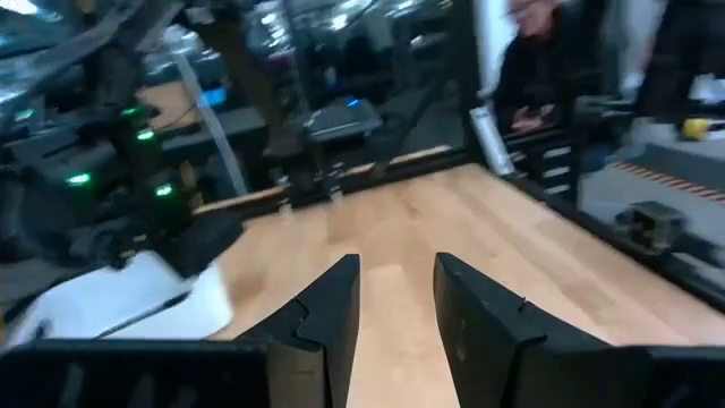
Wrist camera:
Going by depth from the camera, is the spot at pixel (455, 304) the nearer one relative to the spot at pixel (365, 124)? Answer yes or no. yes
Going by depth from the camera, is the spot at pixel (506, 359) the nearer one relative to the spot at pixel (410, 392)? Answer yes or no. yes
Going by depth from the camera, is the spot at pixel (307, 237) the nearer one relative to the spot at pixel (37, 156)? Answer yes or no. no
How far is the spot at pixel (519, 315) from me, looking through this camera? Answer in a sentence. The spot at pixel (519, 315) sits about 0.069 metres away.
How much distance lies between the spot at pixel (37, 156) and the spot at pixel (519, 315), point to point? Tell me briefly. Around 0.372 metres.
